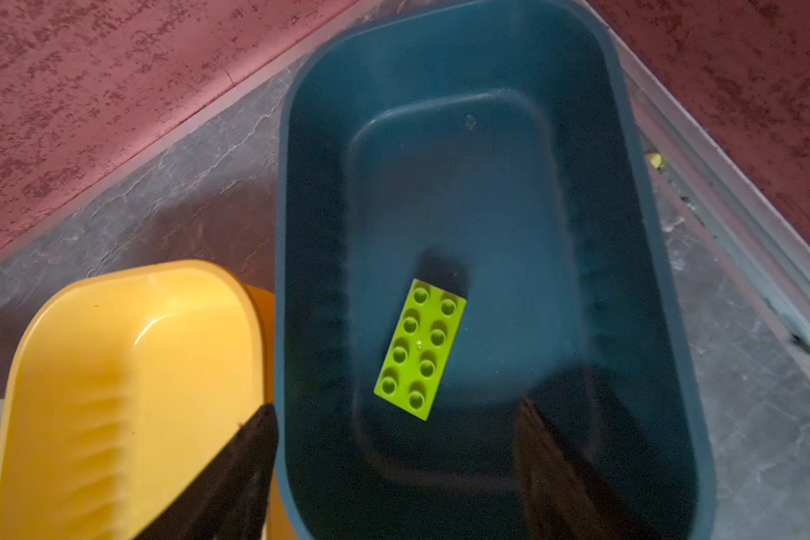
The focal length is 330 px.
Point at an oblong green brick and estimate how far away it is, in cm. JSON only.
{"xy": [419, 349], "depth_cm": 17.9}
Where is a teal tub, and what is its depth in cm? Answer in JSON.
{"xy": [640, 207], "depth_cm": 13.0}
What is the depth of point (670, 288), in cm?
12.2
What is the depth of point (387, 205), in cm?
22.0
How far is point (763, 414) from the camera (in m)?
0.160
